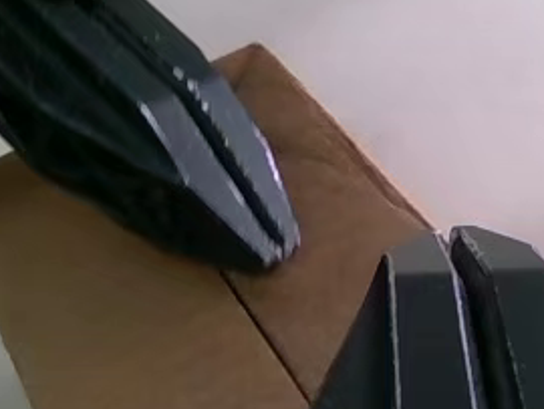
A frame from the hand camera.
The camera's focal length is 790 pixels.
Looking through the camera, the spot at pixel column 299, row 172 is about 13.9 cm away.
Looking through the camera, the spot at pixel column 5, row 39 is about 12.6 cm away.
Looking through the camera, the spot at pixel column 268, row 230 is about 12.6 cm away.
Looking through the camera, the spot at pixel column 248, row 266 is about 12.5 cm away.
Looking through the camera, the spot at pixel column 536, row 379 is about 6.4 cm away.
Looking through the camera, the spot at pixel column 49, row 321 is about 13.4 cm away.
